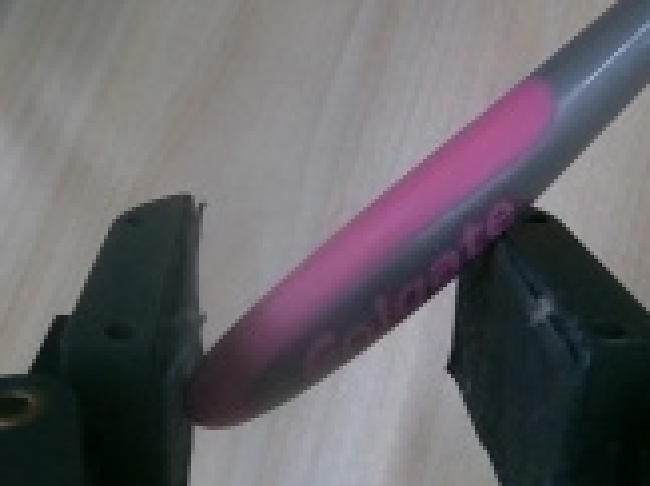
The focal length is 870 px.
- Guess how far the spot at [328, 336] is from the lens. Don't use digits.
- Seventy-five millimetres.
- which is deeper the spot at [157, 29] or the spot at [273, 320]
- The spot at [157, 29].
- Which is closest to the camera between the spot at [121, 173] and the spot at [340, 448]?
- The spot at [340, 448].
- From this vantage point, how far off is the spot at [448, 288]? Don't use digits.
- One hundred seventy-six millimetres.
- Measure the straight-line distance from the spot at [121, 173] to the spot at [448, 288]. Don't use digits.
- Eighty-three millimetres.
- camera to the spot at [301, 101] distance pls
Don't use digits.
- One hundred ninety-eight millimetres.
